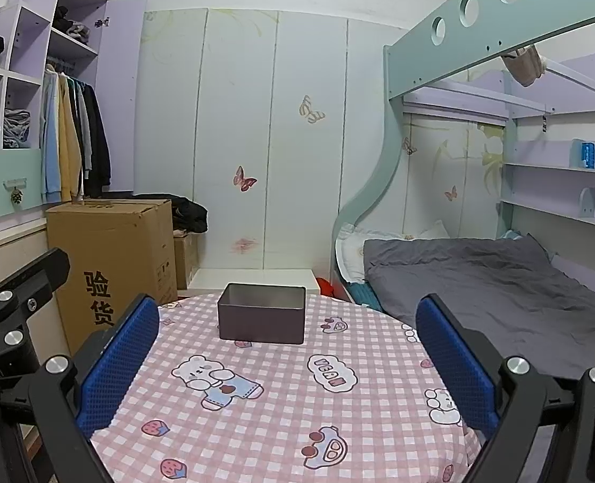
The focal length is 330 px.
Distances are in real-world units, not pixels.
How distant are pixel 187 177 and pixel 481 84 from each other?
186.1cm

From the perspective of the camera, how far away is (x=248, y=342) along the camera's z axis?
0.527m

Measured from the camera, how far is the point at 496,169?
1813 mm

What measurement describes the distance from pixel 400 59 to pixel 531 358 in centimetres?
141.5

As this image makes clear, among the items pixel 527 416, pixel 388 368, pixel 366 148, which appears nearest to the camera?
pixel 527 416

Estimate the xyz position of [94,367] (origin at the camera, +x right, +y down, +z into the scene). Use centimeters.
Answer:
(-5.1, 3.4, 6.9)

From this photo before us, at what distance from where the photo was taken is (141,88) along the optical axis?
58.97 inches

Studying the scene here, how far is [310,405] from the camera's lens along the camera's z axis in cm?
38.3

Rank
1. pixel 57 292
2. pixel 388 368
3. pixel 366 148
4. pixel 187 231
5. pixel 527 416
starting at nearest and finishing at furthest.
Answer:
pixel 527 416
pixel 388 368
pixel 57 292
pixel 187 231
pixel 366 148

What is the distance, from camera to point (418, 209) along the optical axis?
5.970 feet

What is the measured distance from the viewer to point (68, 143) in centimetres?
109.7

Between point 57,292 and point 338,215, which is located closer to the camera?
point 57,292

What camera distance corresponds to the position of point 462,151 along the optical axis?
5.781 ft

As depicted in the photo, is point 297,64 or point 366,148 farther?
point 366,148

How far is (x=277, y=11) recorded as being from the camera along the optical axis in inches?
58.31

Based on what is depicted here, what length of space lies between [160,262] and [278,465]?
3.256 ft

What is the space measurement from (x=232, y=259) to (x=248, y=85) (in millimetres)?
942

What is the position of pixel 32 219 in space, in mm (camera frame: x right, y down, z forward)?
(-1042, -53, 986)

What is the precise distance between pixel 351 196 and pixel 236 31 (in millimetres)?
1109

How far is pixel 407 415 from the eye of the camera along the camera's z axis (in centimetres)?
35.4

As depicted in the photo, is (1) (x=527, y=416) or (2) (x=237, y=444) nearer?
(1) (x=527, y=416)

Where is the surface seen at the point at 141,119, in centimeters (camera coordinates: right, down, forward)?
(-84.4, -64.2, 154.3)

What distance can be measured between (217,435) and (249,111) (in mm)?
1573
